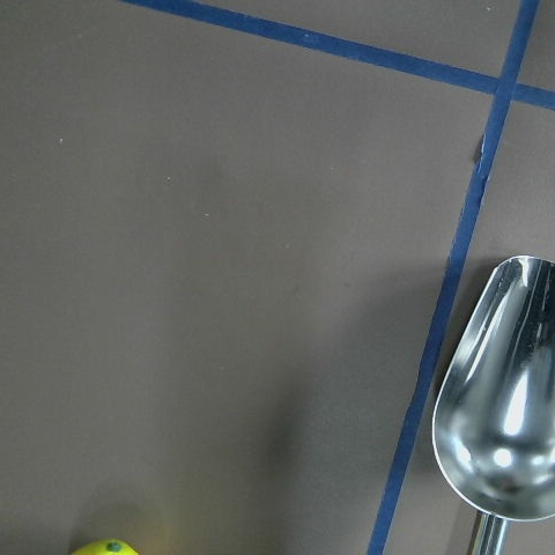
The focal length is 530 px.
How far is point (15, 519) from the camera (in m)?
0.361
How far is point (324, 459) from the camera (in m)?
0.348
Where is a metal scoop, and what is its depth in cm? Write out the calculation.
Pixel: (519, 411)
Endpoints: (516, 519), (524, 257)
Span in pixels = √((524 − 516)² + (519 − 257)²) = 262 px
Real span ≈ 15.1 cm
Distance from the camera = focal length × real span / span in pixels = 530 × 15.1 / 262 = 30.5 cm
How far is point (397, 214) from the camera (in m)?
0.329
